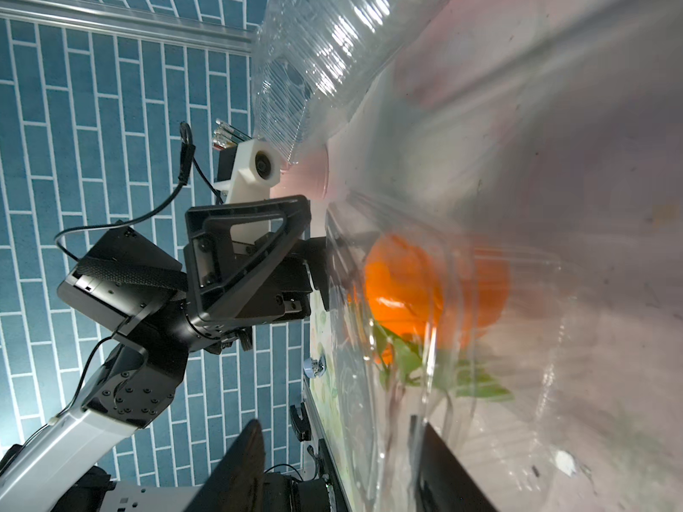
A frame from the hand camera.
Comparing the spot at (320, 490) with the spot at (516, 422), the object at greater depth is the spot at (320, 490).
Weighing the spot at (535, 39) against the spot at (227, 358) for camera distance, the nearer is the spot at (535, 39).
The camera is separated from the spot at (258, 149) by 24 cm.
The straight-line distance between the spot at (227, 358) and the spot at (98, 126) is 54 cm.
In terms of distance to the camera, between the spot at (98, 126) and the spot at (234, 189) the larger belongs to the spot at (98, 126).
